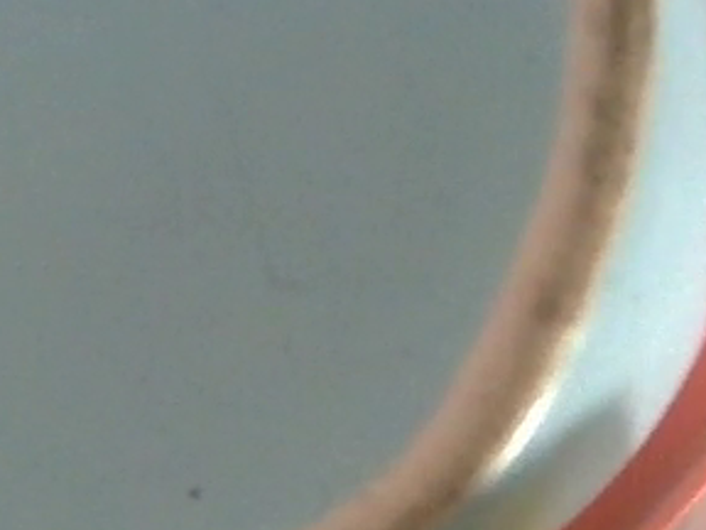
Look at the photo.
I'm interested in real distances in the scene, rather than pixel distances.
Euclidean distance the point at column 496, row 30 to the point at column 150, row 202 = 14 mm
line length the point at column 263, row 401 to the point at column 258, row 52 = 13 mm
the point at column 219, row 52 camera distance = 37 mm
estimated depth of the point at column 60, row 401 = 38 mm
